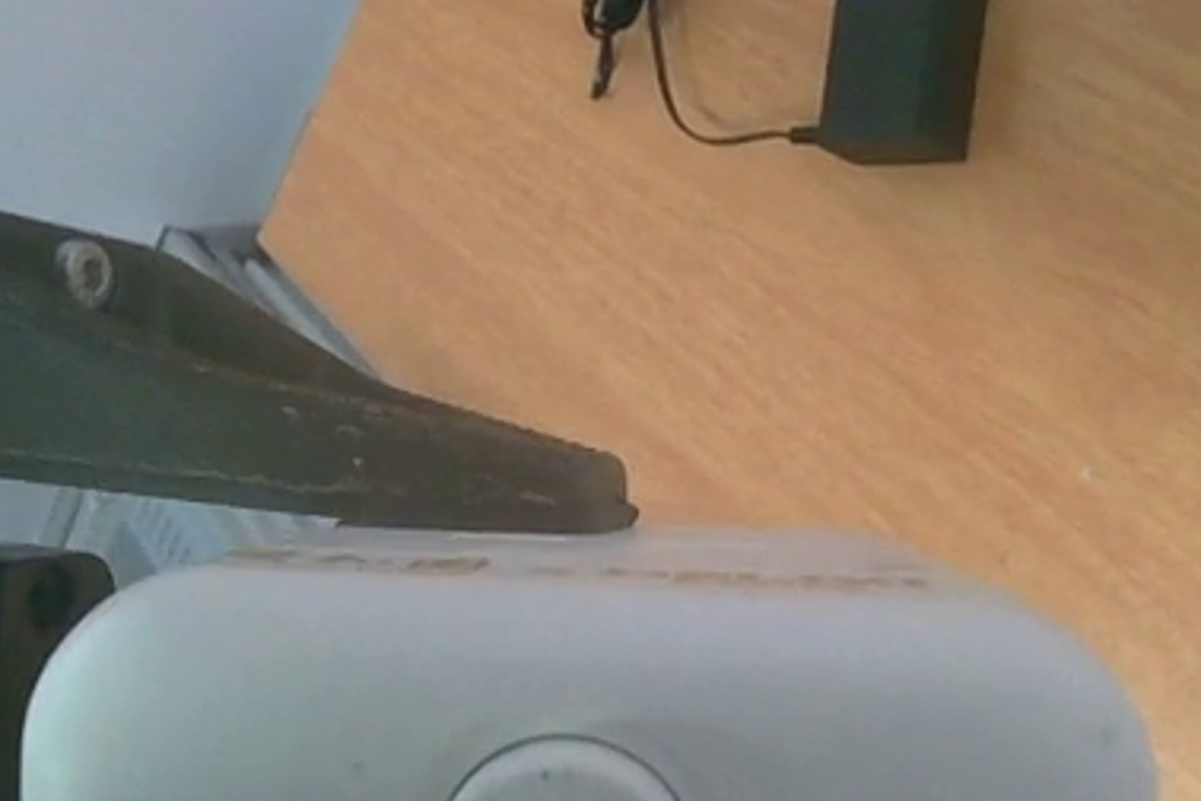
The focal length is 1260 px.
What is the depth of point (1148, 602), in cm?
29.8
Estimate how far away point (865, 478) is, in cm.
35.2
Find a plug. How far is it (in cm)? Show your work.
Pixel: (907, 14)
Edge pixels: (832, 33), (980, 54)
Apparent size = sqrt((980 - 832)**2 + (54 - 33)**2) = 149 px
True size ~ 4.0 cm
Depth = focal length * true size / apparent size = 1260 * 4.0 / 149 = 33.8 cm
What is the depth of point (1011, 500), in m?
0.323
